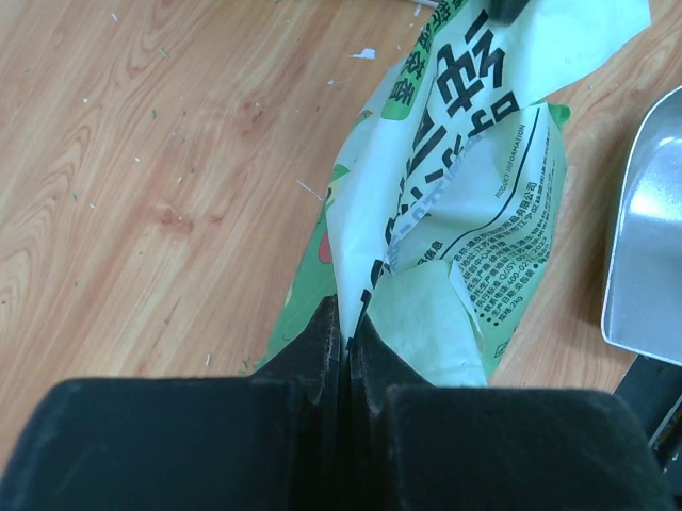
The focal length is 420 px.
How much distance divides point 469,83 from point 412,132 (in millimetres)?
37

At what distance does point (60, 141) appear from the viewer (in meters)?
0.304

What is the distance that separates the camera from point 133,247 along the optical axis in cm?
28.7

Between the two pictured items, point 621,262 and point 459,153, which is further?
point 621,262

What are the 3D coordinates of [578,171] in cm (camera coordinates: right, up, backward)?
(13.2, 5.0, -23.7)

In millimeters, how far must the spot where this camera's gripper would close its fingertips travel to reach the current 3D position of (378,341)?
47

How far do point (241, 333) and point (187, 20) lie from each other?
0.728ft

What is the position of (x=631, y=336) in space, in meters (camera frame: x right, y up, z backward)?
(0.139, -0.038, -0.201)

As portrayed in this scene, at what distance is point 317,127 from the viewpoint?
10.55 inches

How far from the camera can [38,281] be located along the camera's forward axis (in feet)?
0.985

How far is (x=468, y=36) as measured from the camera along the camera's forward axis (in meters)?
0.132

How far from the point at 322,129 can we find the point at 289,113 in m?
0.026

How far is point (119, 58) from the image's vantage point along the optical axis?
0.298 meters

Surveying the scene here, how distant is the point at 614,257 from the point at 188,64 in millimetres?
293

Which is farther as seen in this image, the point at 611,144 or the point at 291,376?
the point at 611,144

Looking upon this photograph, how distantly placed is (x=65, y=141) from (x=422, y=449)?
36.0 cm

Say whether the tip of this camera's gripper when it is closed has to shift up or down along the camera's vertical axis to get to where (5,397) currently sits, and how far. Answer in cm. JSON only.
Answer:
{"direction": "down", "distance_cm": 8.2}

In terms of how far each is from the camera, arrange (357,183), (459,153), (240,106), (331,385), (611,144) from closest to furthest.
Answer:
(331,385)
(357,183)
(459,153)
(611,144)
(240,106)

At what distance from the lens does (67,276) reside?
296 mm

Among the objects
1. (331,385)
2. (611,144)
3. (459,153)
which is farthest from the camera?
(611,144)

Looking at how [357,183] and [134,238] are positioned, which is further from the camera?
[134,238]

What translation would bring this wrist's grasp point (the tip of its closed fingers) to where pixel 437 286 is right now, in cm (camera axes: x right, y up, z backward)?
(3.4, 0.8, -0.8)

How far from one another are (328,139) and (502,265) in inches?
5.70

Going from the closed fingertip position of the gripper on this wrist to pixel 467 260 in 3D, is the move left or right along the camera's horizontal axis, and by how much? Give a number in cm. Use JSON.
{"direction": "right", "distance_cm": 4.9}

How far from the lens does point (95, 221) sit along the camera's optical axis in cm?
29.4

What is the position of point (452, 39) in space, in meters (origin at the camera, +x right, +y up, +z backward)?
(0.033, 0.069, -0.130)

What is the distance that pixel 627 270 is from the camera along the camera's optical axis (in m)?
0.212
